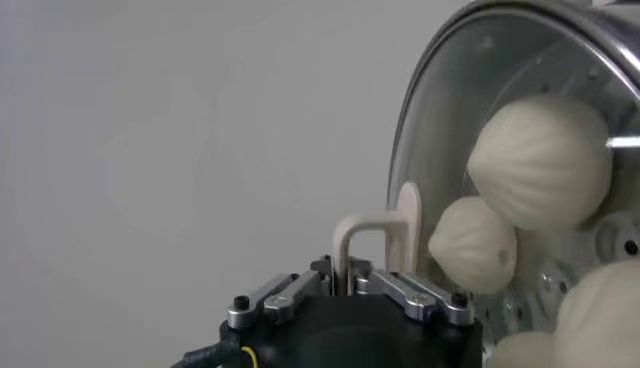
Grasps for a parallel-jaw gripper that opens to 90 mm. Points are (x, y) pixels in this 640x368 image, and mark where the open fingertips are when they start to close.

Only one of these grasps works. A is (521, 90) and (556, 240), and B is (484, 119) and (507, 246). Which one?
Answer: A

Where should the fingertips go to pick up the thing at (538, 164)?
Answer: [[533, 84], [538, 240]]

